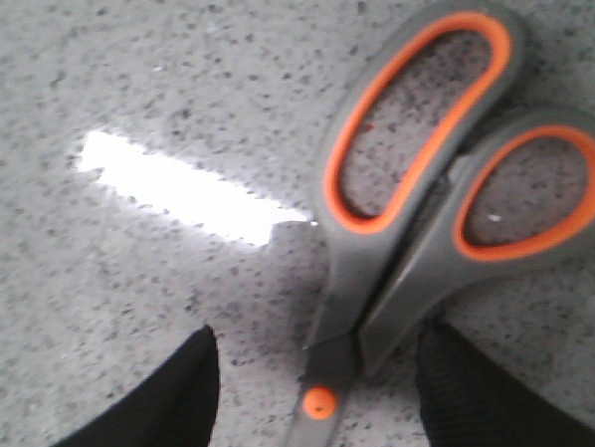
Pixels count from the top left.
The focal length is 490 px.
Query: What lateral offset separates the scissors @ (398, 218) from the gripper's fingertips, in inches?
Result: 0.8in right
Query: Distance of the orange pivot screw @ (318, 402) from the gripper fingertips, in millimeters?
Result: Around 36mm
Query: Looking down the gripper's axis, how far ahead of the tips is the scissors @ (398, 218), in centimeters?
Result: Around 2.9cm
